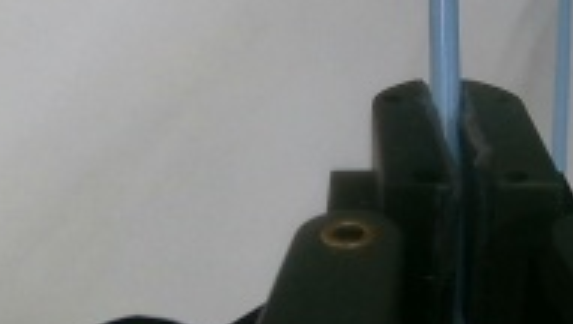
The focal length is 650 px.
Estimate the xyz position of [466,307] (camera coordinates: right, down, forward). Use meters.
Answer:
(0.026, 0.021, 0.091)

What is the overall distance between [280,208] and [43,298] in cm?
10.0

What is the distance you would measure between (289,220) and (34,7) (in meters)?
0.178

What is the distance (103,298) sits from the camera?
0.896 feet

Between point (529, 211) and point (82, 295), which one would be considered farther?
point (82, 295)

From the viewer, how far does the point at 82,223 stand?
291 millimetres

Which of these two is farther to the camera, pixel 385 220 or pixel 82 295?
pixel 82 295

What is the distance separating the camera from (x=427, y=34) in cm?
32.2

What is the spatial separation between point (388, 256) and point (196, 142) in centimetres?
23.8

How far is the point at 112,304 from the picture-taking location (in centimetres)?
27.2

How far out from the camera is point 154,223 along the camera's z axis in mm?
288

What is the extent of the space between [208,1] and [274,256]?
5.73 inches

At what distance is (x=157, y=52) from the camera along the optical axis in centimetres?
33.4

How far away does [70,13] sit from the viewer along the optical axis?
13.83 inches

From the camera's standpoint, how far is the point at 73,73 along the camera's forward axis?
33.2cm

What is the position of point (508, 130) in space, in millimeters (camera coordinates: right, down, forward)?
(34, -5, 96)

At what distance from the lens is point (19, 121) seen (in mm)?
321

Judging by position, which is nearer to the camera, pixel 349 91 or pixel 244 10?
pixel 349 91

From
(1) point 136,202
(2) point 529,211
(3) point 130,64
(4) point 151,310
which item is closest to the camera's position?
(2) point 529,211

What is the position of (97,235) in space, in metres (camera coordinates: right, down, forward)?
(-0.077, 0.031, 0.288)

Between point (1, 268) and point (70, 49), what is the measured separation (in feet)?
0.370

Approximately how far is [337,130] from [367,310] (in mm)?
239

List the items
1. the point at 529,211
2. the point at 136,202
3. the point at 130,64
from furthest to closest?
the point at 130,64
the point at 136,202
the point at 529,211
